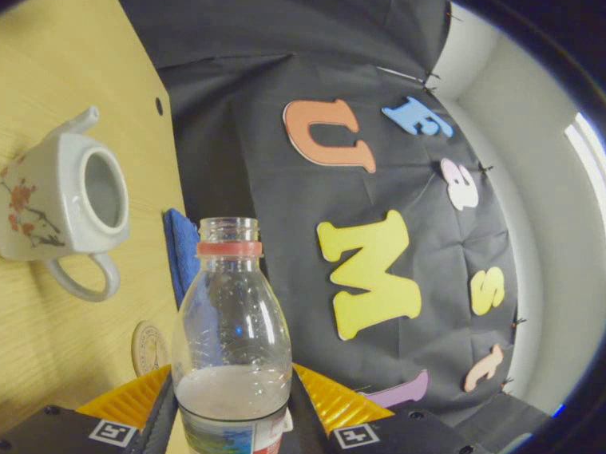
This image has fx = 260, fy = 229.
What's the depth of the flowered teapot at (60, 201) in this frame? Roughly is fine.
=> It's 6 centimeters away.
How far would I have to move to get from the round coaster at (149, 347) to the flowered teapot at (60, 201) in a straight line? Roughly is fine.
=> Straight line: 20 centimeters.
How far off is the point at (393, 163) from whoever took this picture? Roughly is fine.
=> I'd say 91 centimeters.
